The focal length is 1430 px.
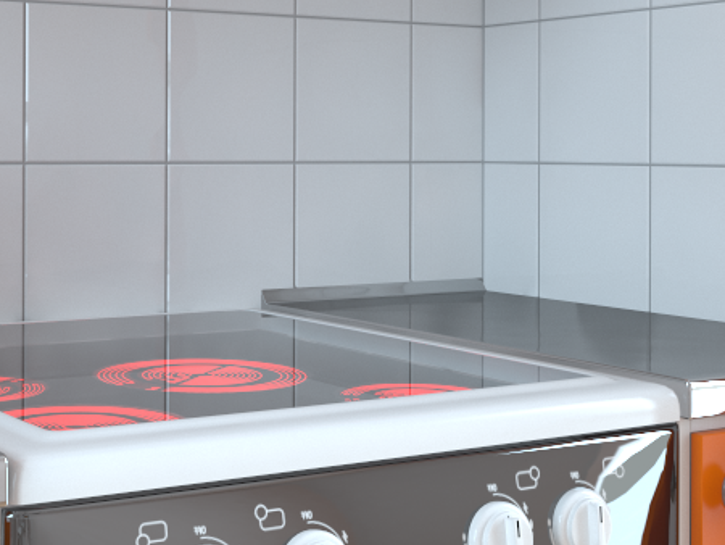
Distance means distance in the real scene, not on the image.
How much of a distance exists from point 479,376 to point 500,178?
0.75 meters

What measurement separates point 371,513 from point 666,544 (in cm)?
32

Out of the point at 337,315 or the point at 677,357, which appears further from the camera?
the point at 337,315

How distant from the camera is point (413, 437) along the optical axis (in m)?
1.10

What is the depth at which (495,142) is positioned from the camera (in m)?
1.98

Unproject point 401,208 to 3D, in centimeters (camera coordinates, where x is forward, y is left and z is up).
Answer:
(193, -5, 9)

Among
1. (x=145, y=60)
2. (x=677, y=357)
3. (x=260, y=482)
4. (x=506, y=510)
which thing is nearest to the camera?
(x=260, y=482)

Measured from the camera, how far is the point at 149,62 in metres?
1.69

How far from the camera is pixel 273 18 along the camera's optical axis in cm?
179

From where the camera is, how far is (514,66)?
1.94 metres

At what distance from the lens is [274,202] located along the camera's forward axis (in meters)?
1.81

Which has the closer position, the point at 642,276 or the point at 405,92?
the point at 642,276

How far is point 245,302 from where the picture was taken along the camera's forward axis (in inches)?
70.6

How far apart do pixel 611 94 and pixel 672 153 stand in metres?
0.12

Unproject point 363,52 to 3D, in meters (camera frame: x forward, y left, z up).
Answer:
(1.87, 0.00, 0.29)

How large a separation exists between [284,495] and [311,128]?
0.88 m

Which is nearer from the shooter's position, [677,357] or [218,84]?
[677,357]

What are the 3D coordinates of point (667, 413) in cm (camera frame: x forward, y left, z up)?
(126, -25, -12)

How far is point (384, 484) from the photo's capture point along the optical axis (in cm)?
108

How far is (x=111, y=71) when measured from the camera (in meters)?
1.66

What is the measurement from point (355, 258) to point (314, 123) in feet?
0.62

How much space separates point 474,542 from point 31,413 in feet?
1.13

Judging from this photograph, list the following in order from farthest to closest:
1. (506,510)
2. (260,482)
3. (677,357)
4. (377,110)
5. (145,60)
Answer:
(377,110) > (145,60) > (677,357) > (506,510) > (260,482)
